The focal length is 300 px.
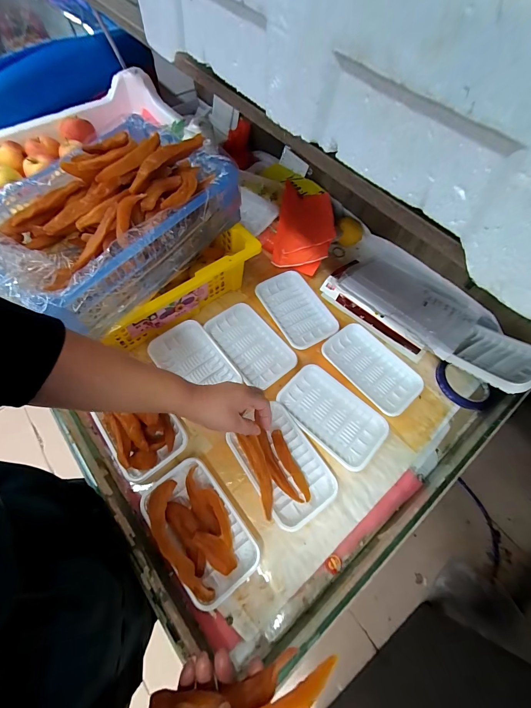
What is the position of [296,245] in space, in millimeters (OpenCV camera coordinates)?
(68, -239, 670)

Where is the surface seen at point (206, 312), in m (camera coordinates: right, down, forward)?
(-0.125, -0.088, 0.646)

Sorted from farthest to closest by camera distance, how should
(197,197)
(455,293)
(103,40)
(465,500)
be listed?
(465,500) → (103,40) → (455,293) → (197,197)

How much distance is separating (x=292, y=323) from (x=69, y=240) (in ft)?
1.413

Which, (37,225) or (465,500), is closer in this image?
(37,225)

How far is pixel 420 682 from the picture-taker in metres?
0.785

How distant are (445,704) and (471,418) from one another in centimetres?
73.3

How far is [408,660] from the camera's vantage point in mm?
848

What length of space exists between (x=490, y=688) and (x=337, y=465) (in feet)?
2.405

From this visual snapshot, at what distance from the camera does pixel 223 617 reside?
1.315 feet

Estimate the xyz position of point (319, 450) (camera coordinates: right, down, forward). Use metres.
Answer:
(0.087, 0.155, 0.490)

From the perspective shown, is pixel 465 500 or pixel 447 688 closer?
pixel 447 688

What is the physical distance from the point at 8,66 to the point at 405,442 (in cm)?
128.8

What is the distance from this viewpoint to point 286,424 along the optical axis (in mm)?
515

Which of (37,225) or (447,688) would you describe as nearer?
(37,225)

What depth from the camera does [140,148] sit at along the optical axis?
20.21 inches

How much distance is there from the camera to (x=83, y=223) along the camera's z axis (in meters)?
0.505

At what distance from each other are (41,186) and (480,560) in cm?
154.2

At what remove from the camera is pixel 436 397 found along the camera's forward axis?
0.548 metres

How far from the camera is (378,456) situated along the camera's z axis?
49.9cm

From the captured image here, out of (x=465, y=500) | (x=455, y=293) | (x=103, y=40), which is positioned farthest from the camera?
(x=465, y=500)

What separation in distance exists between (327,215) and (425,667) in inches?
46.16

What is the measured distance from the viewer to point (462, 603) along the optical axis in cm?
95.0
